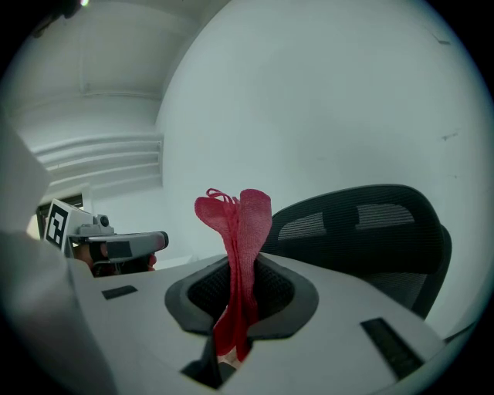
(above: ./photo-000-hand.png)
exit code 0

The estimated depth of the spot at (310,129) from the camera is 27 cm.
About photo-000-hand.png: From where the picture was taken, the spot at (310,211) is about 21 cm away.
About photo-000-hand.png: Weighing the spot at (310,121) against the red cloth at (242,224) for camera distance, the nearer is the red cloth at (242,224).
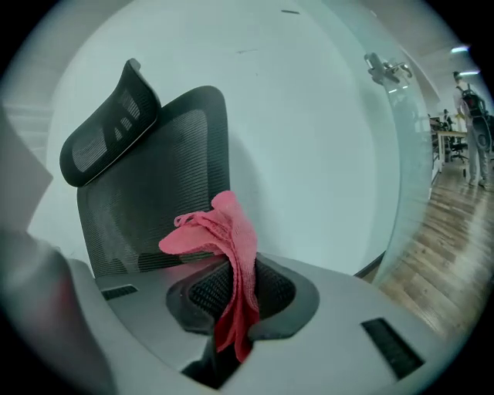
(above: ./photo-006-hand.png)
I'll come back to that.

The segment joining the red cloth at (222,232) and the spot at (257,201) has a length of 12 cm.
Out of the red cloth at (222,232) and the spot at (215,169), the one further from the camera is the spot at (215,169).
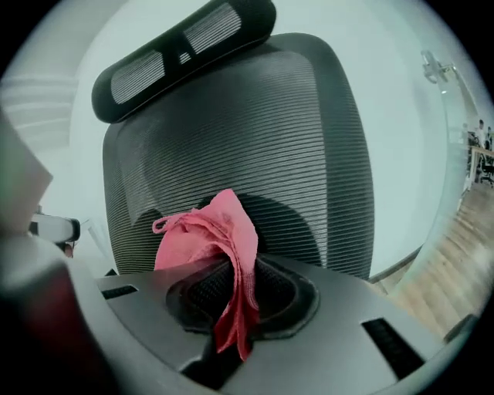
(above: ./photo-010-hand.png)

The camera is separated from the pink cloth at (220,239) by 9 cm.
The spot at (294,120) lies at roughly 11 cm from the camera.
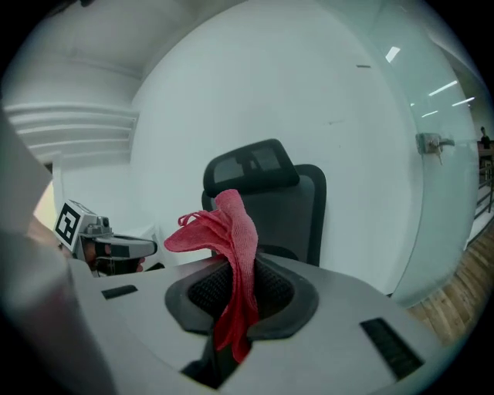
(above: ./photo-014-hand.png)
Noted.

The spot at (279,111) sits 44 cm from the camera.
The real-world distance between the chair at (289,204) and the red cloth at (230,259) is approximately 35 cm.
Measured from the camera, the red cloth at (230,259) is 9 cm away.
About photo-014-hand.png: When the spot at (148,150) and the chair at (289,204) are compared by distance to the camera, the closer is the chair at (289,204).
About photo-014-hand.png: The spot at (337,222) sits 42 cm from the camera.
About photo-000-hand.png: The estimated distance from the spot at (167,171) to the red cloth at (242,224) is 133 cm.
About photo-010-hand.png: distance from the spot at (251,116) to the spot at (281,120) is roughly 3 cm
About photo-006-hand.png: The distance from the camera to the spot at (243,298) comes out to 8 cm.
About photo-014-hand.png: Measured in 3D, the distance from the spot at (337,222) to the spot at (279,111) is 55 cm.
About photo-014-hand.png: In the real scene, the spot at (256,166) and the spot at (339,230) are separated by 45 cm, point to point.
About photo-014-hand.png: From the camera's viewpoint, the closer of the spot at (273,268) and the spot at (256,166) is the spot at (273,268).
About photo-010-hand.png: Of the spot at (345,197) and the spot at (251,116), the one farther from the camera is the spot at (251,116).
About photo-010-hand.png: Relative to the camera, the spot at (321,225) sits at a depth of 10 cm.
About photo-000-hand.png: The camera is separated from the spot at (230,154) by 48 cm.
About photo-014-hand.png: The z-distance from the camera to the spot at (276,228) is 41 cm.
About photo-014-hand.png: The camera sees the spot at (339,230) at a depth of 42 cm.
